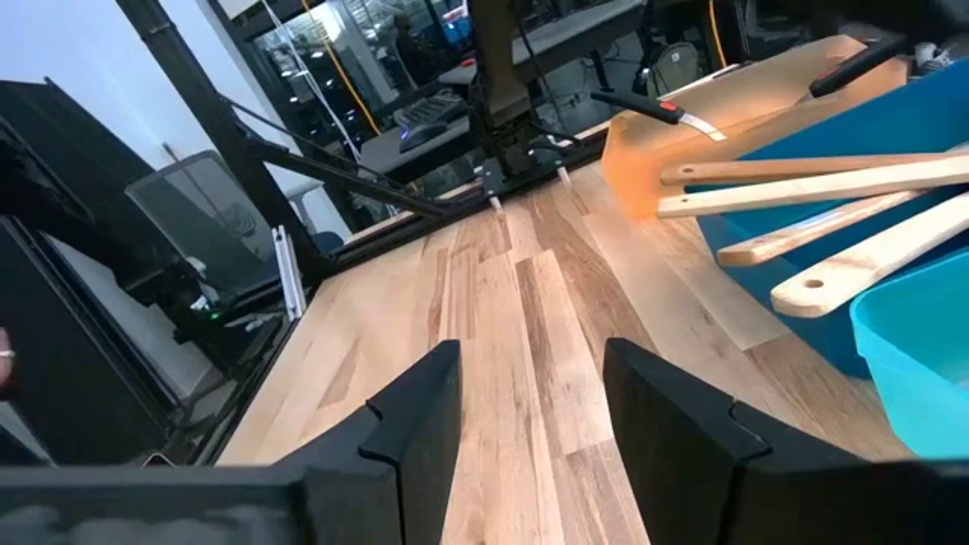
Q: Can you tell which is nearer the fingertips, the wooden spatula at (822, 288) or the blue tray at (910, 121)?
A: the wooden spatula
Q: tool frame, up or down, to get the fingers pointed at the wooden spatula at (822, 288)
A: down
